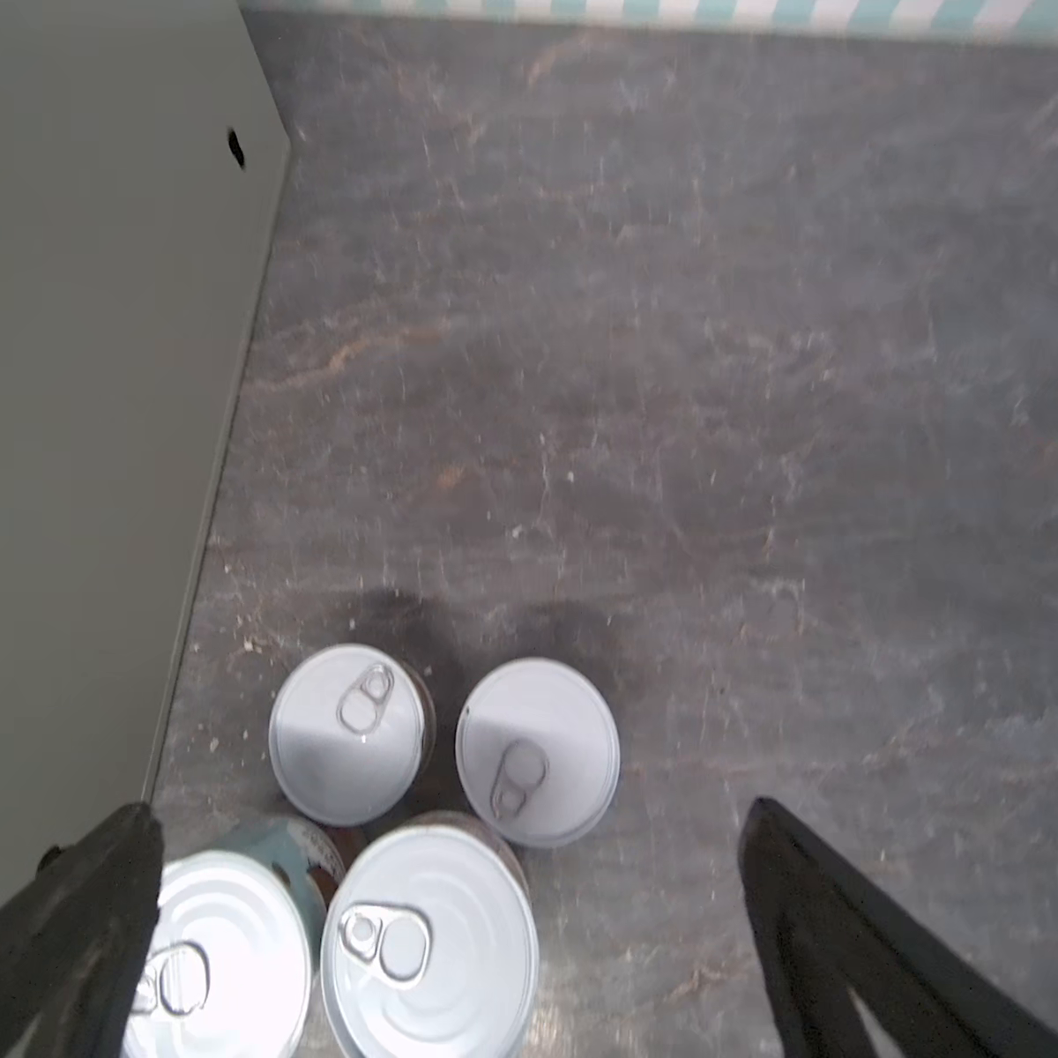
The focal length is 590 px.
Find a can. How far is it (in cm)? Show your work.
Position in the image: (351, 736)
Edge pixels: (280, 689), (414, 780)
Apparent size = √((414 - 280)² + (780 - 689)²) = 162 px
True size ≈ 7.6 cm
Depth = focal length × true size / apparent size = 590 × 7.6 / 162 = 27.7 cm
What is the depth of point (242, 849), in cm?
22.0
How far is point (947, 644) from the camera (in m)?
0.327
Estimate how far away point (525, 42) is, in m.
0.473
